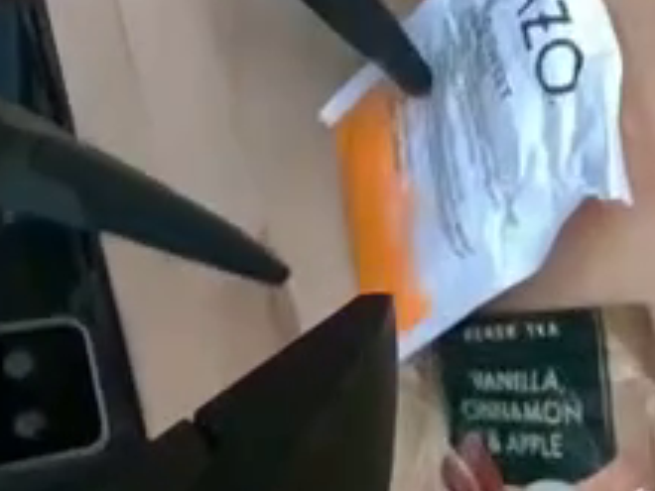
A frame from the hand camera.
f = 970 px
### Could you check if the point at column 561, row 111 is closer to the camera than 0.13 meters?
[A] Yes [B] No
B

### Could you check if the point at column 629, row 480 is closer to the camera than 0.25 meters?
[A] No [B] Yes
B

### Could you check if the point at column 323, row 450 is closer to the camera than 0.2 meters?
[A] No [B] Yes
B

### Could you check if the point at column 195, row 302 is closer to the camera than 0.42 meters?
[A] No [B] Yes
B

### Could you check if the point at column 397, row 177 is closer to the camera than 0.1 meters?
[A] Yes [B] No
B

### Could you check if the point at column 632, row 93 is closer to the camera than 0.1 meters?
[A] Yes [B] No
B

